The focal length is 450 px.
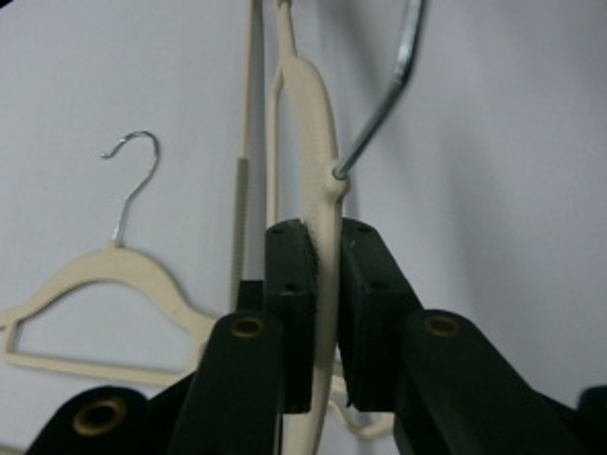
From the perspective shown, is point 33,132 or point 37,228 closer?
point 37,228

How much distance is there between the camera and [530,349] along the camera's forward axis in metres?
0.16

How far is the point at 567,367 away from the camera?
15.0cm

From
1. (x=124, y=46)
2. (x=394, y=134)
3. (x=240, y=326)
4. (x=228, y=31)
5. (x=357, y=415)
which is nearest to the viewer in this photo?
(x=240, y=326)

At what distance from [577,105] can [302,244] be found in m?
0.14

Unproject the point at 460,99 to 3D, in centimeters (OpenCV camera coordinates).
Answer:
(6.9, -5.7, 20.0)

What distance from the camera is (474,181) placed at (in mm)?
185

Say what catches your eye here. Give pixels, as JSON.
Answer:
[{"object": "cream hanger", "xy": [314, 134]}]

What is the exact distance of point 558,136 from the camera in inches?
6.98

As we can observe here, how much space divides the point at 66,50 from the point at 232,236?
0.27 metres

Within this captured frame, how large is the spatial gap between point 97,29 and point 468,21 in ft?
0.97

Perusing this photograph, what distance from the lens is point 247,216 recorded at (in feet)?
0.75

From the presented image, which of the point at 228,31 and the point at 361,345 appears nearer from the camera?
the point at 361,345

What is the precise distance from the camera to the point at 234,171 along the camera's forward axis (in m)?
0.24

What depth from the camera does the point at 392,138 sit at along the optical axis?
208 mm

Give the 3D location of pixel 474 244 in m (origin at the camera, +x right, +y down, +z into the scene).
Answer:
(0.066, 0.007, 0.176)

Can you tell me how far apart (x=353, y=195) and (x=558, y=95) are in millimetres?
91

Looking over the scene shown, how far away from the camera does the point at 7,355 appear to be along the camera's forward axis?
266mm
